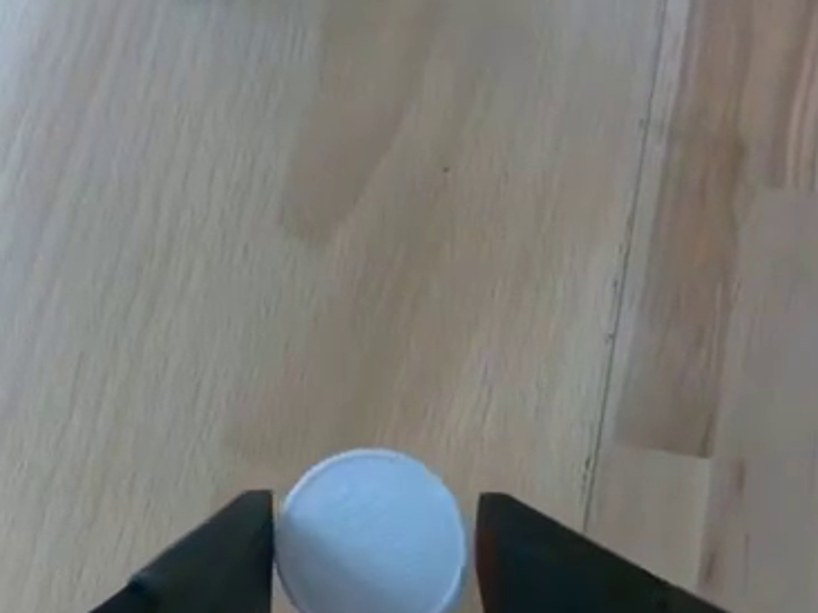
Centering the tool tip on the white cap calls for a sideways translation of 0.004 meters to the left.
